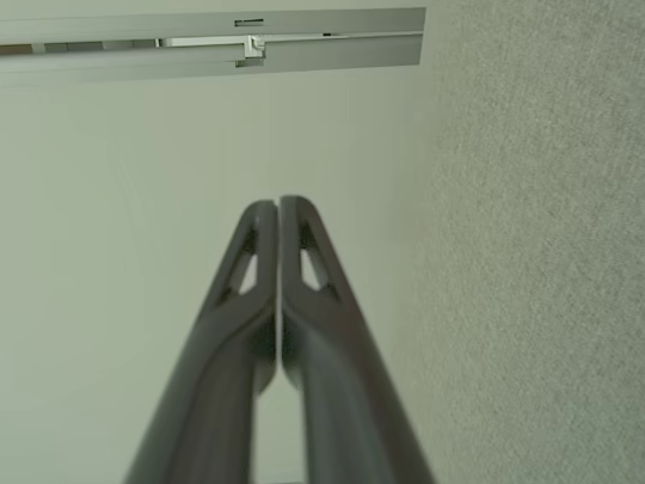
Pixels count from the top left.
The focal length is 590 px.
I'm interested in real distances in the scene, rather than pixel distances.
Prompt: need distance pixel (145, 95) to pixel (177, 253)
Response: 26.9 cm.

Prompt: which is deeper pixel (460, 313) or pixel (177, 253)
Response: Pixel (177, 253).

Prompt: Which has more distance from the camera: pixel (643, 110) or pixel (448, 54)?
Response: Pixel (448, 54).

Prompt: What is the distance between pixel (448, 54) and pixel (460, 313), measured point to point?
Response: 15.3 cm.

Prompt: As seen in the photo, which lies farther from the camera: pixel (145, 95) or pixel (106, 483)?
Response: Pixel (106, 483).

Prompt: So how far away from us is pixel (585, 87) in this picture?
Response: 21.8 cm.

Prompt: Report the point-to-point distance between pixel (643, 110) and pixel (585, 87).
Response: 3.1 cm.

